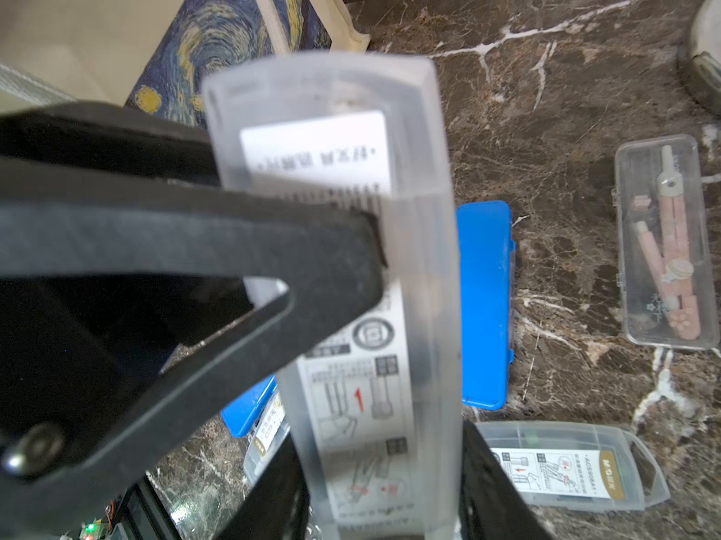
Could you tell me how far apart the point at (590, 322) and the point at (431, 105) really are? Around 226 millimeters.
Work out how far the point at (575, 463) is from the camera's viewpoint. The depth is 182 millimeters.
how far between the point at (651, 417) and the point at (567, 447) Looks like 57 millimeters.
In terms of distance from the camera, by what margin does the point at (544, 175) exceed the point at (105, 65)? My estimate is 43 millimeters.
